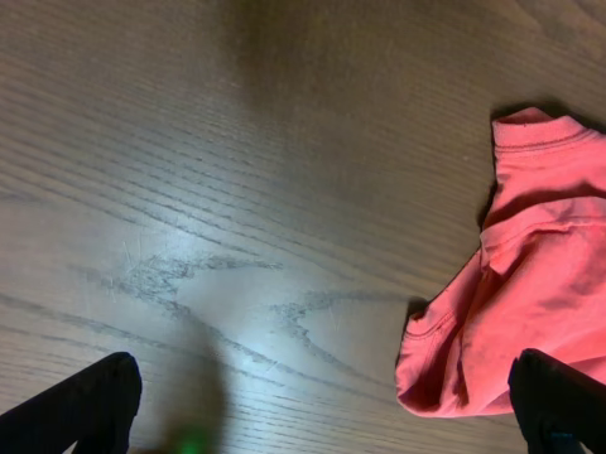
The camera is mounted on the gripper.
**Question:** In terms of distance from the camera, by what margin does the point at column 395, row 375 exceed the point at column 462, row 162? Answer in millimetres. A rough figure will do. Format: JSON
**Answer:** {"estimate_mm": 44}

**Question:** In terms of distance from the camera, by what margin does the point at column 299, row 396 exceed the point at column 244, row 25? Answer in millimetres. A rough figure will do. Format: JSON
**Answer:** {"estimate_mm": 76}

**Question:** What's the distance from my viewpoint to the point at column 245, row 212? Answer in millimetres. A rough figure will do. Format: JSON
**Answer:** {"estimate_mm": 250}

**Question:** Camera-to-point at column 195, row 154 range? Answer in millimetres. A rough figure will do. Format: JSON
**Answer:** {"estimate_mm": 237}

